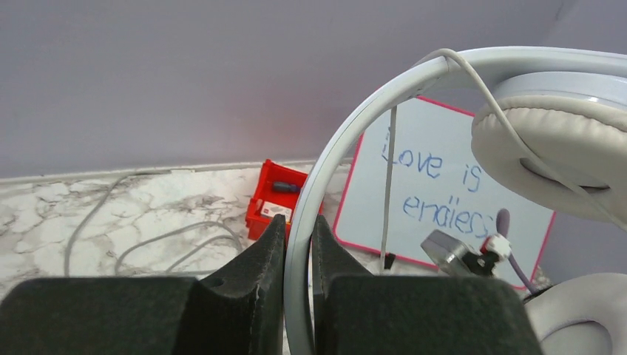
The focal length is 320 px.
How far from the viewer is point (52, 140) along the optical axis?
50.8cm

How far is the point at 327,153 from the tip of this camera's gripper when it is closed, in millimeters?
43

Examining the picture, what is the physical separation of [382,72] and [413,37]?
0.083 m

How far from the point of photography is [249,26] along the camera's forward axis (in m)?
0.471

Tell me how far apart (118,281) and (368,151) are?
0.567 meters

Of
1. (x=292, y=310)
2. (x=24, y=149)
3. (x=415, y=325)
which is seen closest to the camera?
(x=415, y=325)

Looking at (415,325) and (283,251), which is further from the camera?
(283,251)

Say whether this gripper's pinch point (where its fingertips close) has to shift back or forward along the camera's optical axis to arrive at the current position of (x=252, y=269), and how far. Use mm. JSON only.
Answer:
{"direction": "back", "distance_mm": 66}

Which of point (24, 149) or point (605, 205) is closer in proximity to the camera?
point (605, 205)

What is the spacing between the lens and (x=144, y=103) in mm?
512

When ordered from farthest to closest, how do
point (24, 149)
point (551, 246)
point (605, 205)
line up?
point (551, 246) > point (24, 149) > point (605, 205)

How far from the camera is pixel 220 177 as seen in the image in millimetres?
648

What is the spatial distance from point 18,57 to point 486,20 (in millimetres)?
755

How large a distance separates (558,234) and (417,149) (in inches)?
17.01

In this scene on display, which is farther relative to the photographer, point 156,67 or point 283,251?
point 156,67

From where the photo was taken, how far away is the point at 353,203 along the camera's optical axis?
59.2cm

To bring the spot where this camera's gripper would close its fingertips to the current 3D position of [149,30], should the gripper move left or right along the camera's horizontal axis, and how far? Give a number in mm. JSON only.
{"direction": "left", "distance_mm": 219}

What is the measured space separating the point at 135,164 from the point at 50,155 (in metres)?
0.126

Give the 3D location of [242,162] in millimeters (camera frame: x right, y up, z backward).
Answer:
(-161, 41, -693)

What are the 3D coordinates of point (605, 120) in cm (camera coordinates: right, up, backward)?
(10.0, 2.1, -10.9)

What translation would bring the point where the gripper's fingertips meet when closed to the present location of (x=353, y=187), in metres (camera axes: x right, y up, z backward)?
(0.076, 0.007, -0.440)

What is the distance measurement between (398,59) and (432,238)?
43.0 centimetres

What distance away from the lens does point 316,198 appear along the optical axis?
0.117 meters

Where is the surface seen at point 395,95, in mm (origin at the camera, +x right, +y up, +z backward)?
(30, 33, -122)

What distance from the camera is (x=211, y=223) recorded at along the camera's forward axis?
1.878 ft

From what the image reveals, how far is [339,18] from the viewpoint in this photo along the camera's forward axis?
507 millimetres

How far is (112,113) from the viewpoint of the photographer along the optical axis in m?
0.507
